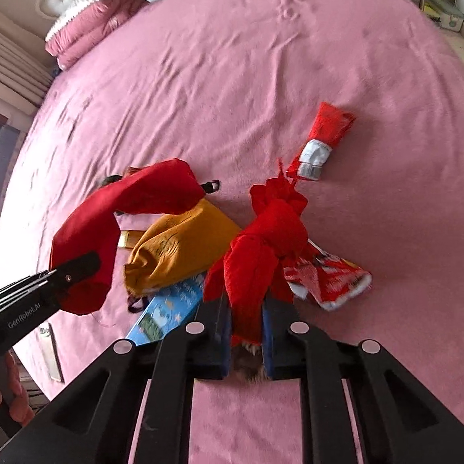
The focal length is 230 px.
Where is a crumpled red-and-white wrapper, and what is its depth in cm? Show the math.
Pixel: (329, 277)
Edge pixels: (314, 301), (337, 256)
Size in the image = √((337 − 314)² + (301 − 256)²) = 51 px
Physical size ≈ 4.6 cm
Depth = focal length × physical size ÷ size in the image = 230 × 4.6 ÷ 51 = 20.7 cm
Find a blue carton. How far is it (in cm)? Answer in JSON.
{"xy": [169, 308], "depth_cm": 22.7}
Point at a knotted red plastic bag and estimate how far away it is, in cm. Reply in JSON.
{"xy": [268, 243], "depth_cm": 13.9}
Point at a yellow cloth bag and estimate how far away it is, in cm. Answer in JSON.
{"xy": [181, 243], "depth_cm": 21.5}
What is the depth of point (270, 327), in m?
0.079
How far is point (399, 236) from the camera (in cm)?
20.4
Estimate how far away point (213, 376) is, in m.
0.065
